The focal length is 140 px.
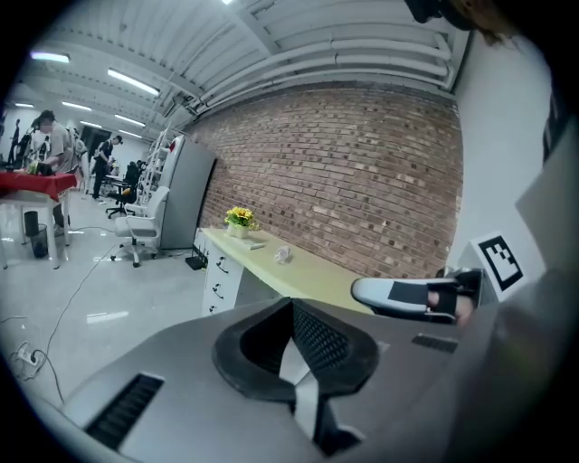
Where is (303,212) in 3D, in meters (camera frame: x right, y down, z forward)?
(0.125, -0.144, 1.106)

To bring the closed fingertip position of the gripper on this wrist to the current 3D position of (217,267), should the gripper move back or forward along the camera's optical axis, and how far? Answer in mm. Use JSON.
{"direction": "forward", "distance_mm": 662}

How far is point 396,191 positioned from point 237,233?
1.078 metres

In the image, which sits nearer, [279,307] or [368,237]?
[279,307]

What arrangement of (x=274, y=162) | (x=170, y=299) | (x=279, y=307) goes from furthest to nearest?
(x=274, y=162), (x=170, y=299), (x=279, y=307)

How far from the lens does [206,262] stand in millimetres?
1629

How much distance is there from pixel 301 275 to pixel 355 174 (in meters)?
0.831

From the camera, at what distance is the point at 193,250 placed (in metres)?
1.811

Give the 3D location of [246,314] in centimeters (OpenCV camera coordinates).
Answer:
(-2.7, 5.4, 7.8)

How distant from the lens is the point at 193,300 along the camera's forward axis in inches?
38.82

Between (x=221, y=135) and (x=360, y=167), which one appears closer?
(x=360, y=167)

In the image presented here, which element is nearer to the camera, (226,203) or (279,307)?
(279,307)

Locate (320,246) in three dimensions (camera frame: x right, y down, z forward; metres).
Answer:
(0.249, 0.123, 1.029)

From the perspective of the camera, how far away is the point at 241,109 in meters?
1.634

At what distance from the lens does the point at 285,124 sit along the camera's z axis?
48.43 inches

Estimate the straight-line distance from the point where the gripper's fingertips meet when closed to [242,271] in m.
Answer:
0.625

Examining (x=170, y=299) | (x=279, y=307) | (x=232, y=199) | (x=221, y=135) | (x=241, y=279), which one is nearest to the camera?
(x=279, y=307)

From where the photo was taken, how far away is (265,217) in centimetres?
128.6

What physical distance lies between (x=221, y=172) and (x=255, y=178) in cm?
70.4

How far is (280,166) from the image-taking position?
1236 millimetres

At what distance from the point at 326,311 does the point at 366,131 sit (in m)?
1.301

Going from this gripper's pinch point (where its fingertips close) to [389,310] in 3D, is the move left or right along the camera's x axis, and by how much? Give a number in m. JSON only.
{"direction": "right", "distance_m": 0.089}

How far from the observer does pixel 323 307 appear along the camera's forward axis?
0.091m

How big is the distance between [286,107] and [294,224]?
1364mm

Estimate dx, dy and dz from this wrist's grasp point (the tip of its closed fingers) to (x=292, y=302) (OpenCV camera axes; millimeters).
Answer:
(-4, 4, -9)

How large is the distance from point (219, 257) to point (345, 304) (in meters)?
0.708

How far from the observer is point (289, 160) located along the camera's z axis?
3.887 feet
